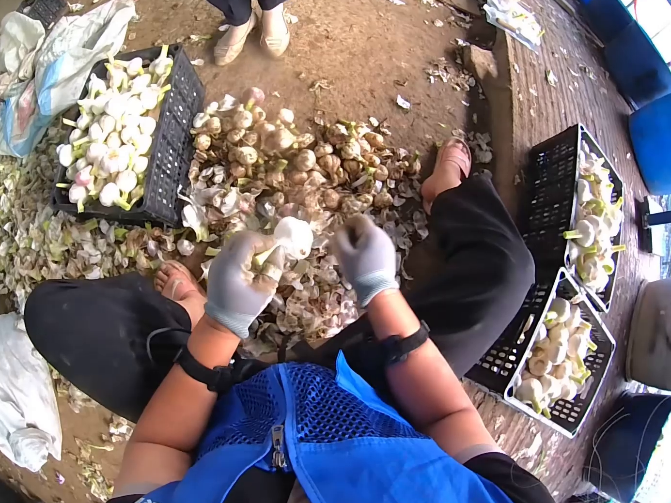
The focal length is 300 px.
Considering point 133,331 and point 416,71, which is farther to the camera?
point 416,71

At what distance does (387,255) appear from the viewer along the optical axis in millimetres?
404

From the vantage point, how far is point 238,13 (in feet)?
1.957

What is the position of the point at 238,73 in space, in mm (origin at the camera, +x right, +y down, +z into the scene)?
(-283, -551, 759)

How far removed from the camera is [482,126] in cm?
88.0

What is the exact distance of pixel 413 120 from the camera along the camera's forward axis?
0.838 m

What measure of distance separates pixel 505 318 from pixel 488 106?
857mm

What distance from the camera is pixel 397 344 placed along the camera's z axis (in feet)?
1.175

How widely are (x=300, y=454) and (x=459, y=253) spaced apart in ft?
1.338

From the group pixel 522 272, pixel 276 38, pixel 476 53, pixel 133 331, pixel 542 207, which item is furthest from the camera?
pixel 476 53

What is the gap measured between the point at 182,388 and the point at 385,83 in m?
0.957

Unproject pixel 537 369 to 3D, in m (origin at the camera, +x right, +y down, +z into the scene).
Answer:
(0.481, 0.271, 0.538)

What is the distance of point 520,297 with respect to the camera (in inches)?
15.07

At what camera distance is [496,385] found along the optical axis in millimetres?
503

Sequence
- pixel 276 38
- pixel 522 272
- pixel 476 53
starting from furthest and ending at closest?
pixel 476 53
pixel 276 38
pixel 522 272

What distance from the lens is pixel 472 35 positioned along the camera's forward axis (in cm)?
96.6

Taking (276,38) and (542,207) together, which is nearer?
(542,207)

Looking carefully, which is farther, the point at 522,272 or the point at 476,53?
the point at 476,53

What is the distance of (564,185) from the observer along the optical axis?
1.958ft

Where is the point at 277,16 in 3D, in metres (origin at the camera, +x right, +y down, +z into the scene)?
(-0.156, -0.738, 0.706)

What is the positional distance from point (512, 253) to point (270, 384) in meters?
0.379

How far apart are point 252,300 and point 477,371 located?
53.8 cm

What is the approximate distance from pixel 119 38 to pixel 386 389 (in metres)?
1.287
